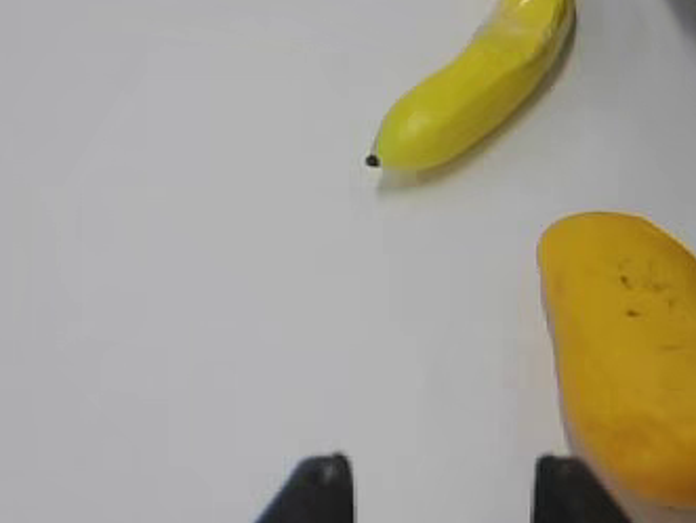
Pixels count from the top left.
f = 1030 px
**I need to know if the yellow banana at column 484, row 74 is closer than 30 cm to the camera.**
No.

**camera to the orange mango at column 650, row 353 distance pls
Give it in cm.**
Depth: 31.6 cm.

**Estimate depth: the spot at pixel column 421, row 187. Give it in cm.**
The depth is 42.7 cm.

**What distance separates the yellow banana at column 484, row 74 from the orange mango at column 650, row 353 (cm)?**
Somewhere around 15.5 cm.

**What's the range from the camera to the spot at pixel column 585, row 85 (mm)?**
Depth: 458 mm.

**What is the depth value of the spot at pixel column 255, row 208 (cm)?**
I'd say 42.7 cm.

